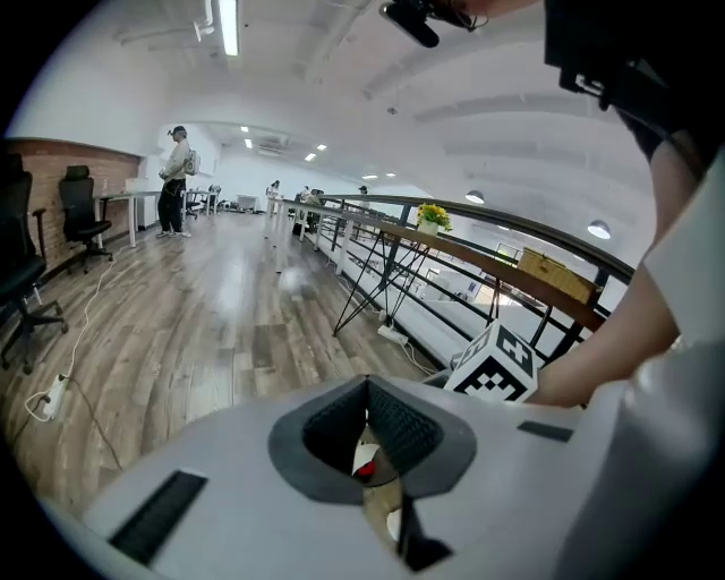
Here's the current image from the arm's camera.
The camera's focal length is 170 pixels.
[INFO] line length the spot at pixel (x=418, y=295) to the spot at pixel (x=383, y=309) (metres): 0.3
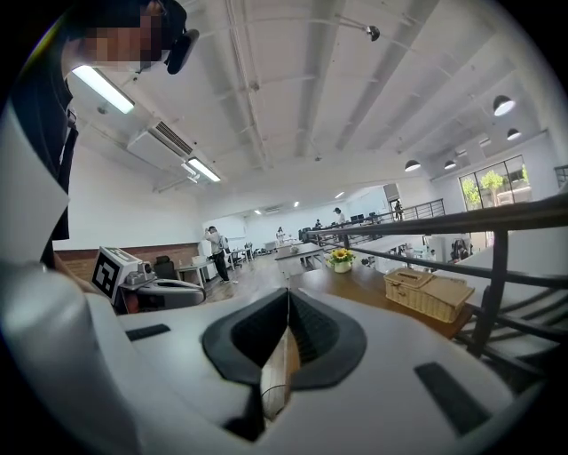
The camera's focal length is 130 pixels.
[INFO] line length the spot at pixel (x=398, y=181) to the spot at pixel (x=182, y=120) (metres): 6.8
